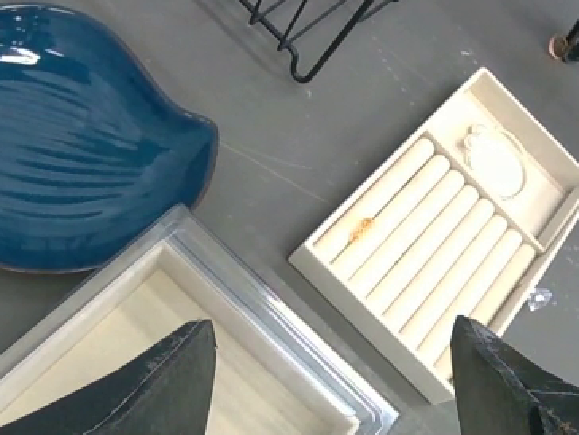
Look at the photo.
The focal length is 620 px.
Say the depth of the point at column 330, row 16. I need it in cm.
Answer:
That's 49.0 cm.
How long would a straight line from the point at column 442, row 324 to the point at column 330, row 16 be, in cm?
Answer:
Around 25.2 cm.
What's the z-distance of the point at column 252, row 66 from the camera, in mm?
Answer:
It's roughly 446 mm from the lens.
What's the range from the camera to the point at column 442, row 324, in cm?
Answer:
Depth: 39.8 cm.
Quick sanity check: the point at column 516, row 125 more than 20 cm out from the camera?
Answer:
yes
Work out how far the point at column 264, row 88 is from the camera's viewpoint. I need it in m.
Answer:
The camera is 0.442 m from the point at column 264, row 88.
